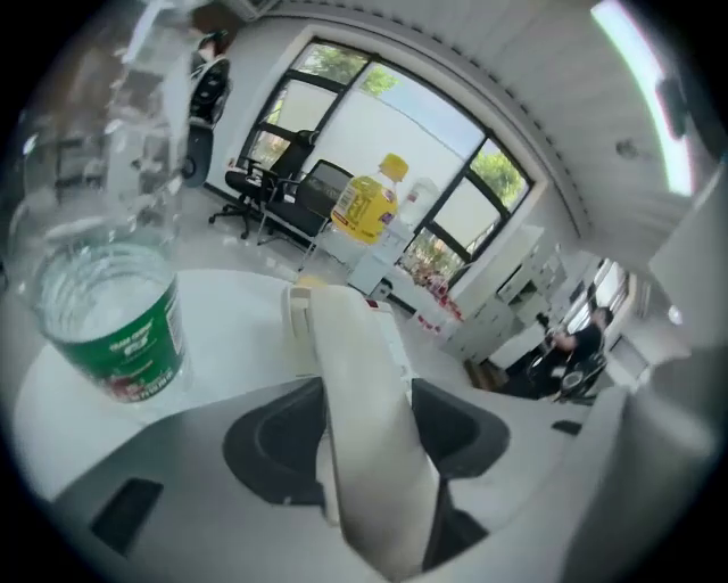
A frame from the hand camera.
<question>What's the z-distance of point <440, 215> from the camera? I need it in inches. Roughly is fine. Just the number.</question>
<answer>81</answer>
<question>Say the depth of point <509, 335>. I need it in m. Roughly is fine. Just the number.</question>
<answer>1.92</answer>
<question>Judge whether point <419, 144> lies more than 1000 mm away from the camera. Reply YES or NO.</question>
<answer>YES</answer>
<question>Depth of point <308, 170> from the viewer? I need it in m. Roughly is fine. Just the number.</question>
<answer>1.88</answer>
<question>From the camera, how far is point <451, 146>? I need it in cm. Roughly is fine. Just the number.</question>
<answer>165</answer>
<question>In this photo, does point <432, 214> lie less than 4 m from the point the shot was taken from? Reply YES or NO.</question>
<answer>YES</answer>
